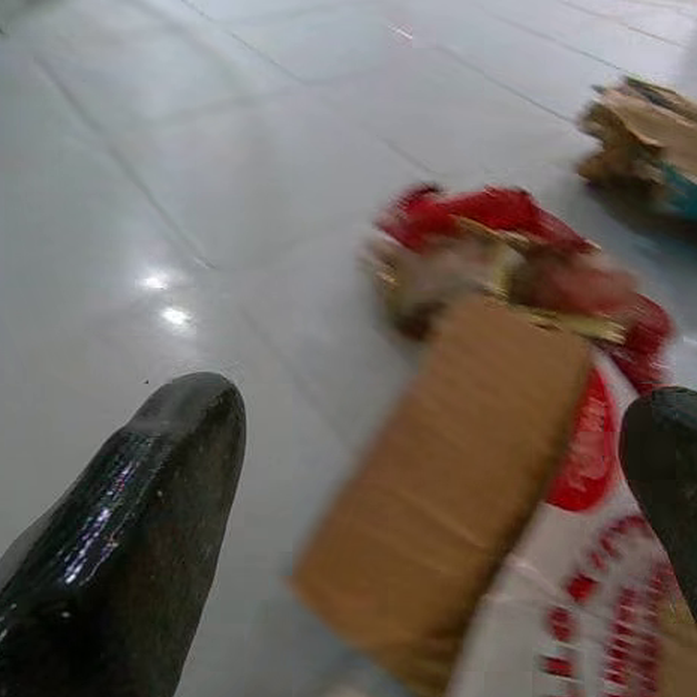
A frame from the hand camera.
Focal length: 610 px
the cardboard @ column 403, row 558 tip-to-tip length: 7.6cm
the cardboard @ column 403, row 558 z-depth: 11.4cm
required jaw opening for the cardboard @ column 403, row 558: 3.4cm
